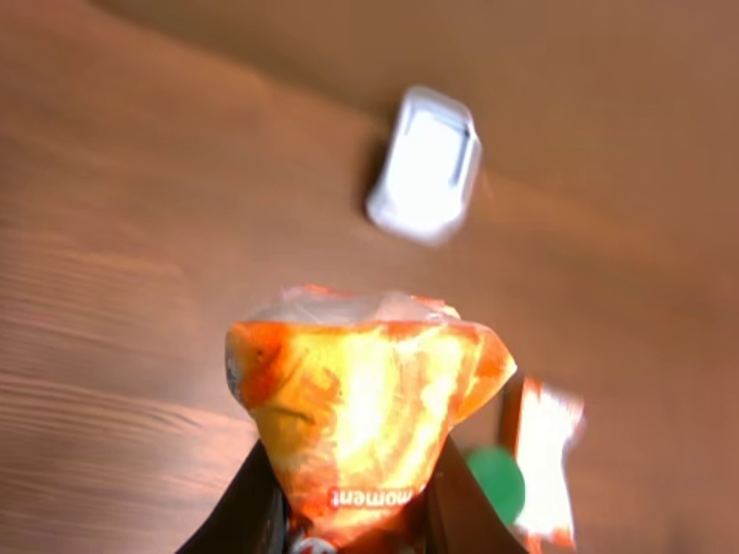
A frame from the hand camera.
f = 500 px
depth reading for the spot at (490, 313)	59.1cm
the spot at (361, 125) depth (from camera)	60.2cm
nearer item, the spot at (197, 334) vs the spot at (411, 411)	the spot at (411, 411)
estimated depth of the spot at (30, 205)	42.1cm
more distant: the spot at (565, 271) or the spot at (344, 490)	the spot at (565, 271)
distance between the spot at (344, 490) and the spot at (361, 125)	57.6cm
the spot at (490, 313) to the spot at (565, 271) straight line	14.7cm
